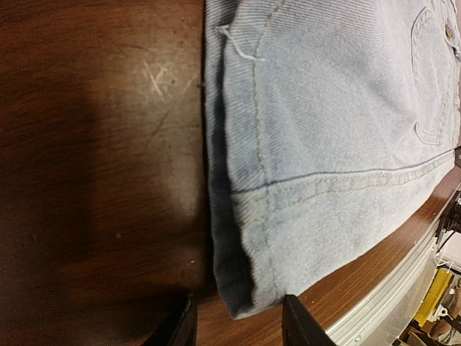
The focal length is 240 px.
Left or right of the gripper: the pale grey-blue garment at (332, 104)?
right

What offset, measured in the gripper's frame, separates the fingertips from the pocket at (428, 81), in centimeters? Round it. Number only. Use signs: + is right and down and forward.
(+18, -10, +13)

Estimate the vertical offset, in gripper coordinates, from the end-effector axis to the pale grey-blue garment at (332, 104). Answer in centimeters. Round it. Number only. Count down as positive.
-8

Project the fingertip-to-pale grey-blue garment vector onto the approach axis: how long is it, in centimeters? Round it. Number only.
4

